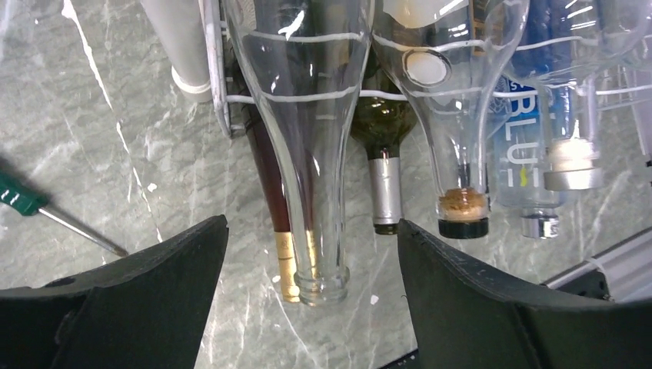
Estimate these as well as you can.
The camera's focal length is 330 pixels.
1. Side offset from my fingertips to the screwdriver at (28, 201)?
Left 22.8 cm
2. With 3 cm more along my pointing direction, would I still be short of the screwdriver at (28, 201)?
Yes
